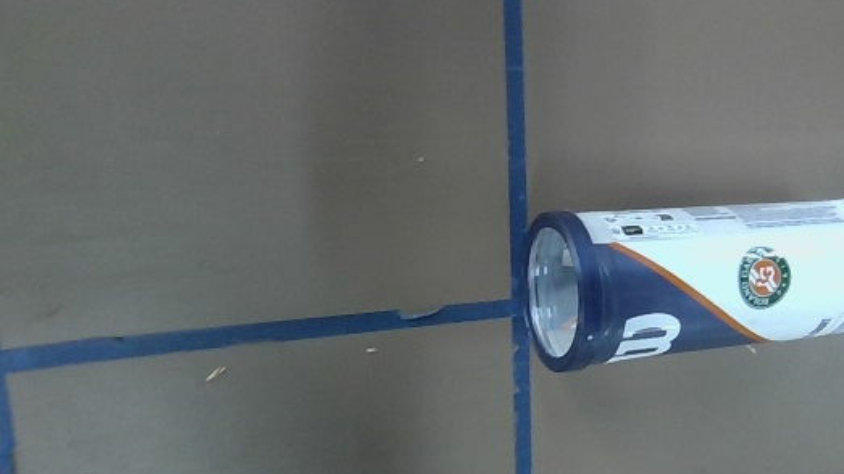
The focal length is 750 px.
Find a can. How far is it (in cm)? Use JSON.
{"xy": [633, 282], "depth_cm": 32.9}
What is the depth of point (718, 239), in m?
0.354
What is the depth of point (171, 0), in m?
0.315
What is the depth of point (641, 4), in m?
0.392
